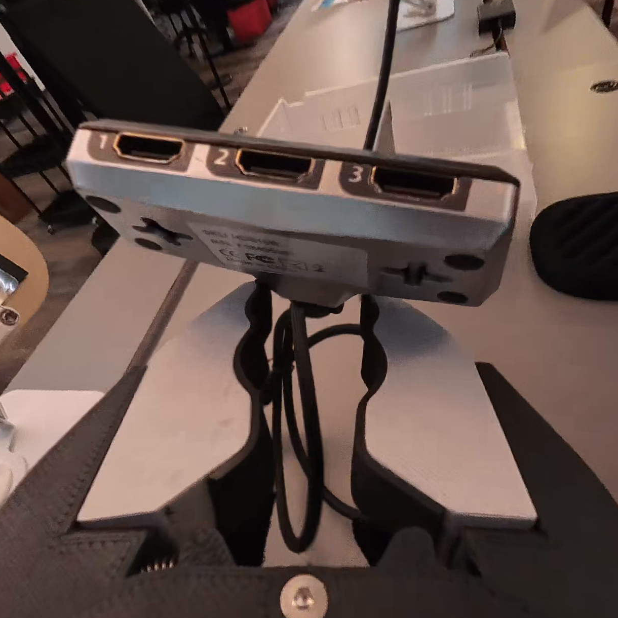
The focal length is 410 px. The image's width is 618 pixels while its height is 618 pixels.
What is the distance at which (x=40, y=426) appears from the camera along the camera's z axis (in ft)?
1.35

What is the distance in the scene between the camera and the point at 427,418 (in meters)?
0.08

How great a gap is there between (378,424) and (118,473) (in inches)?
1.84

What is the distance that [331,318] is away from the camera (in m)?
0.40

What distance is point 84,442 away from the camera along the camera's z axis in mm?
75

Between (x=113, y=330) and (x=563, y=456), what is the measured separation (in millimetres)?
501

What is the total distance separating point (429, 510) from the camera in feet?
0.21

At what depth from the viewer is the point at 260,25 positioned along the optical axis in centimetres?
407.5

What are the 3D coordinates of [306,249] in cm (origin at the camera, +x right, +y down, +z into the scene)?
(0.0, -1.2, 8.6)

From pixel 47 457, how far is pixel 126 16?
3.977ft

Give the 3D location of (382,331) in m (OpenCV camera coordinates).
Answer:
(0.019, 0.006, 0.103)

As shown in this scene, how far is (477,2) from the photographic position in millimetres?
986

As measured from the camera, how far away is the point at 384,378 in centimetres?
8.8

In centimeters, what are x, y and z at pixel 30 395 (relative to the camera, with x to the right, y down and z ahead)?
(-29.8, 9.4, 44.5)

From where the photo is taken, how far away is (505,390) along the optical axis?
0.277ft
